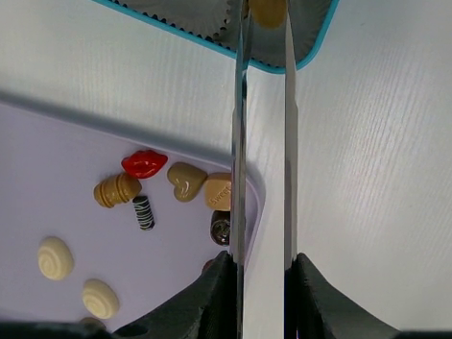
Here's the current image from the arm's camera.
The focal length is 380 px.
(1) To lose sight of the lavender tray @ (x=26, y=195) as quickly as possible by panning, which way should the camera go, right or left?
Solution: right
(2) Which way should a virtual pan shift the view, right or left, so that the lavender tray @ (x=26, y=195) drifts toward the centre?
Solution: left
